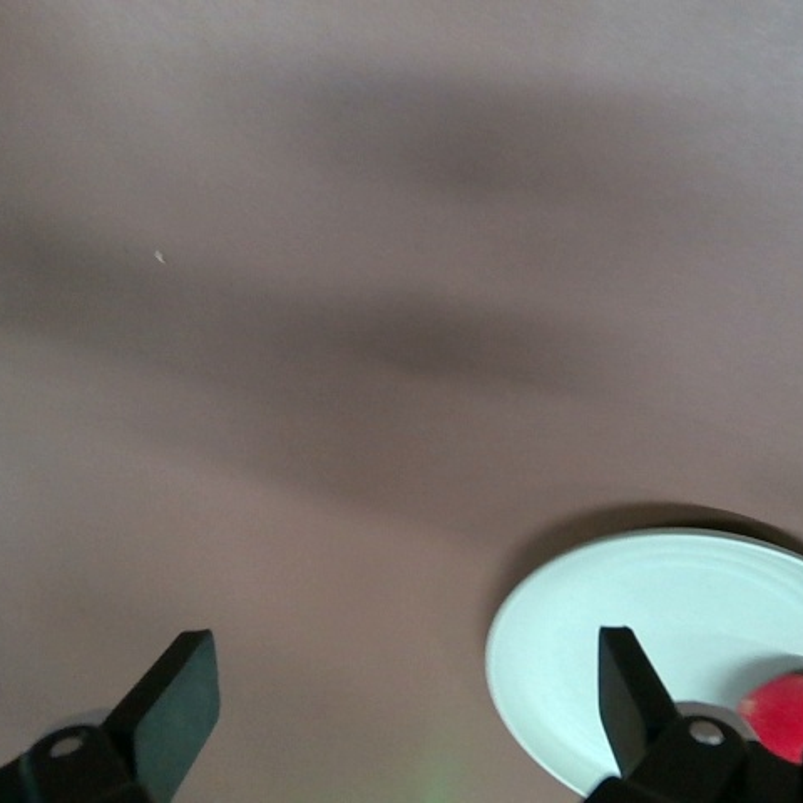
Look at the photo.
From the camera's perspective, if the gripper moves sideways to knock the red fruit located at (793, 711) aside, is the gripper side farthest from the red fruit located at (793, 711) its right or left? left
Is it false that the plate located at (726, 611) sits right of the photo's centre? no
